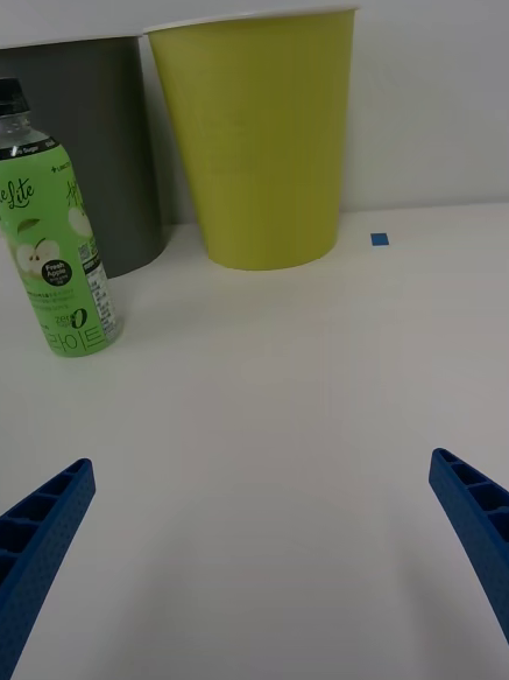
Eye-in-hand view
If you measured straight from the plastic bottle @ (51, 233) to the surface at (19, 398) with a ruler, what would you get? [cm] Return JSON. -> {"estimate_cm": 12.9}
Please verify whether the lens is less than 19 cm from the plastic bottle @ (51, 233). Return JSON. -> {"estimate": false}
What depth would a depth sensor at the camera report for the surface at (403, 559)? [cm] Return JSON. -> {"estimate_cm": 21.8}
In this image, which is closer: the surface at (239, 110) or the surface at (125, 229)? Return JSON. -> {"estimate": "surface at (239, 110)"}
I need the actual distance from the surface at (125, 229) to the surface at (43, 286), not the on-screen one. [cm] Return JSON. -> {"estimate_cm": 17.8}
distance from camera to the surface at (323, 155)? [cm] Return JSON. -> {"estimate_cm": 44.8}
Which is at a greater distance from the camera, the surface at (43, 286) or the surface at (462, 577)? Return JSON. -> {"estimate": "surface at (43, 286)"}
